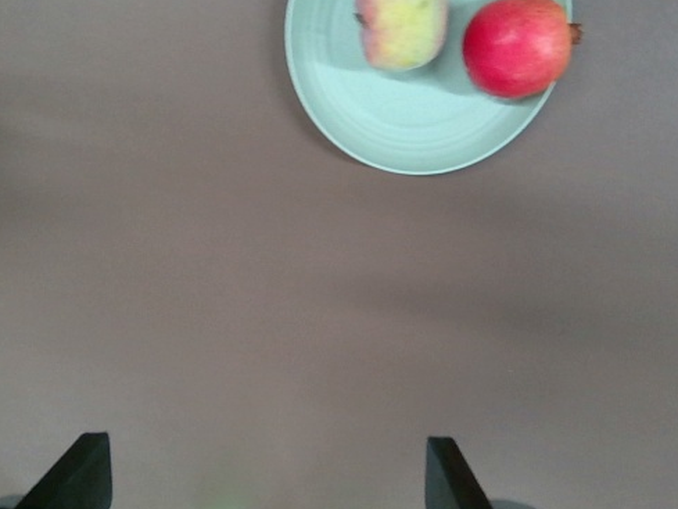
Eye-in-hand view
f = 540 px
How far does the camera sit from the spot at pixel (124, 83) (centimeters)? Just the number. 46.1
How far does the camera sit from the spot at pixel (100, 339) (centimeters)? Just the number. 55.5
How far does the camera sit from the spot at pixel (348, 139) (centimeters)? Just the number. 46.9
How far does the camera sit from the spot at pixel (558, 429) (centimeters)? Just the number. 61.1
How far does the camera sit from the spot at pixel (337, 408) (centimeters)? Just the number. 59.4
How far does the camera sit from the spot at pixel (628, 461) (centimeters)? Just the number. 63.0
